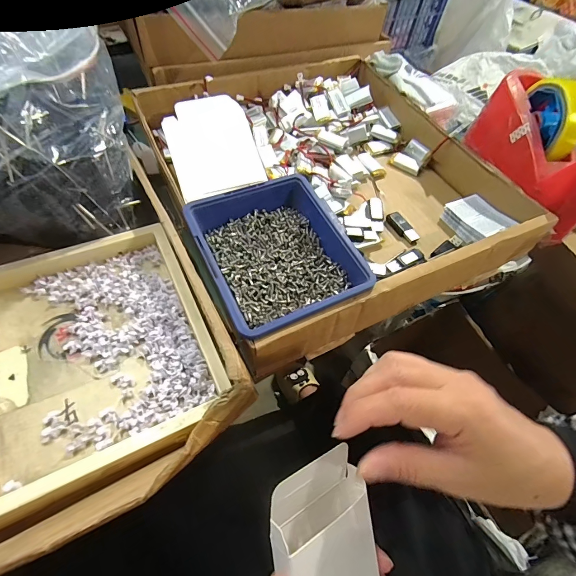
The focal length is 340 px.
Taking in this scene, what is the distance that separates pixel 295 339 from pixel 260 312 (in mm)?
38

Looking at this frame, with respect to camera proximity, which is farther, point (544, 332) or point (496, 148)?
point (544, 332)

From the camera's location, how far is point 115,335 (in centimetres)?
28.0

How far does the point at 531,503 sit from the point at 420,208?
0.322 m

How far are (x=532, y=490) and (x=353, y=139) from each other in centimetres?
42.2

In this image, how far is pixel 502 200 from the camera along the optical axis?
0.395 meters

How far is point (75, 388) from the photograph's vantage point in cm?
25.9

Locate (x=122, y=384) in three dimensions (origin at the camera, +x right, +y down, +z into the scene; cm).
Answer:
(-12.7, 7.4, 26.1)

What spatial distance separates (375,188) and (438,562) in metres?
0.413

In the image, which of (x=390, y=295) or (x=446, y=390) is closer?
(x=446, y=390)

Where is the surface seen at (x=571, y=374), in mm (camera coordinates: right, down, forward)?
(570, 174, 683)

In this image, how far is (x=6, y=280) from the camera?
29.3 centimetres

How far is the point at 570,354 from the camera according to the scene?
2.201ft

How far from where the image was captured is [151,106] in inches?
16.69

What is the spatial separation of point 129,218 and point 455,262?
31.1 centimetres

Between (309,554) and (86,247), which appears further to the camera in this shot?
(86,247)

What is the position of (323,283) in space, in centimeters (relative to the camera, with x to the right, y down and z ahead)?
(3.1, -0.4, 30.0)

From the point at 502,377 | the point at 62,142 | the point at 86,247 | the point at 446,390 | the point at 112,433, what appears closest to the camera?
the point at 446,390

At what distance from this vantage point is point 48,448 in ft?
0.769

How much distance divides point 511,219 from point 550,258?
24.1 cm

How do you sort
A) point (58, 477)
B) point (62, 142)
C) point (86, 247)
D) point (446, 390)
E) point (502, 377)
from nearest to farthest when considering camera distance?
1. point (446, 390)
2. point (58, 477)
3. point (62, 142)
4. point (86, 247)
5. point (502, 377)

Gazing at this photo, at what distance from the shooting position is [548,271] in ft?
1.837

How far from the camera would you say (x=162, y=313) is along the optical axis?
288mm
